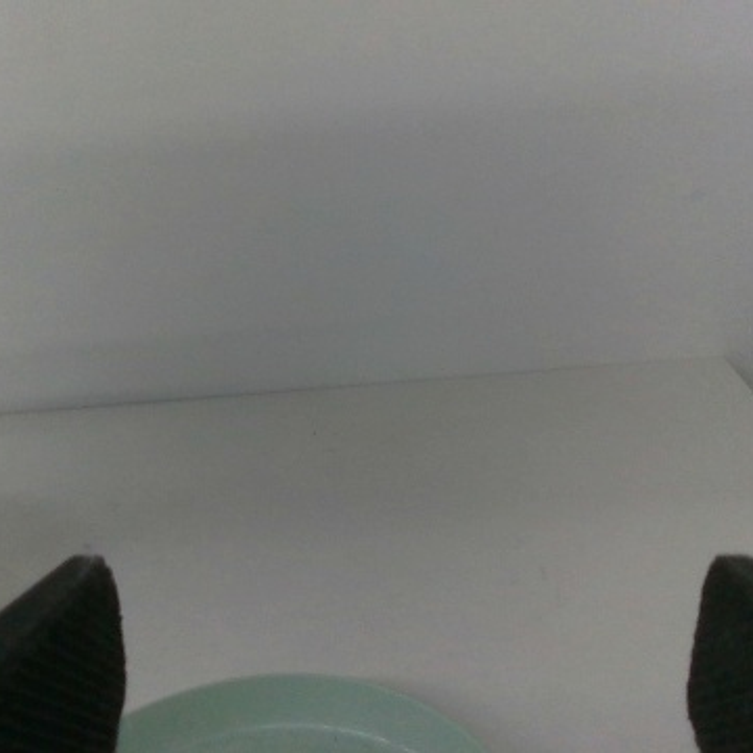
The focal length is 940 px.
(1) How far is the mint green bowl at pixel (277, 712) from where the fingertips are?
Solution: 25.7 cm.
